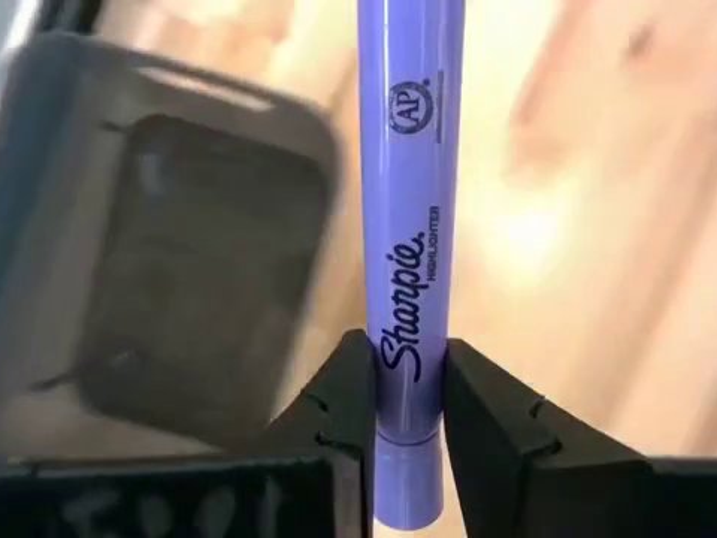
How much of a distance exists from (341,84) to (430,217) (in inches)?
8.11

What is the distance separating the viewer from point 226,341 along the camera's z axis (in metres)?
0.278

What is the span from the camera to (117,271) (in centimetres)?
27.6

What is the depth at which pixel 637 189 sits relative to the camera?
0.874ft

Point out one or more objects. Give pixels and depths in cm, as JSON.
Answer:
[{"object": "purple highlighter", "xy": [405, 224], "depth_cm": 8.3}]

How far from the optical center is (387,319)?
0.090 meters

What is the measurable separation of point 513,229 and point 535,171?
0.113 feet

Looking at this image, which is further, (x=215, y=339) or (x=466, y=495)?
(x=215, y=339)

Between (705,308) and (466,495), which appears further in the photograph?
(705,308)

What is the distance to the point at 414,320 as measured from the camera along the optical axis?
89 mm

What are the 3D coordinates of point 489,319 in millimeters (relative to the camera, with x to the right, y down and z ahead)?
(75, 29, 274)

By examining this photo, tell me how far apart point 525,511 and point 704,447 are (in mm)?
295

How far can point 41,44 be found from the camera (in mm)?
255

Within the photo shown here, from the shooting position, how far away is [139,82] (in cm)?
26.7

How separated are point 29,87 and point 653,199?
1.126 feet

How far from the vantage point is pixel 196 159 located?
10.65 inches

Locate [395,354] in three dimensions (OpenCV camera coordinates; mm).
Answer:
(7, 16, 92)
